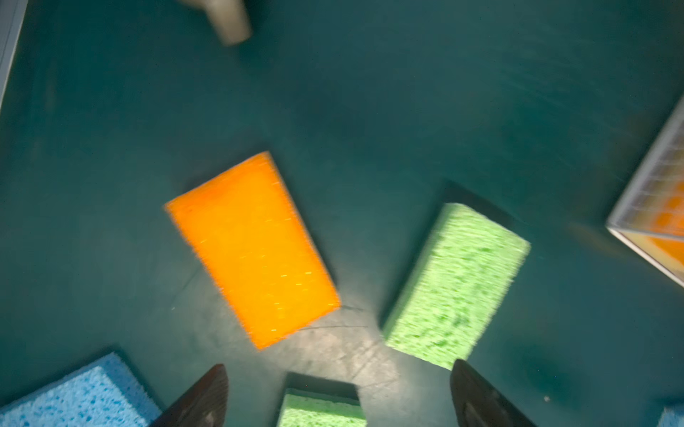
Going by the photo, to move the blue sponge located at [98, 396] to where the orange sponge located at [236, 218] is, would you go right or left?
Right.
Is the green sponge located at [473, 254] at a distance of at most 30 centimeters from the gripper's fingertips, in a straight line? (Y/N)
Y.
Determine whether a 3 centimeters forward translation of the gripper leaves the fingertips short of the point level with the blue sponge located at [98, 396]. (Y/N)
Y.
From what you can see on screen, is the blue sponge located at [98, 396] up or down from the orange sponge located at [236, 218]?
Down.
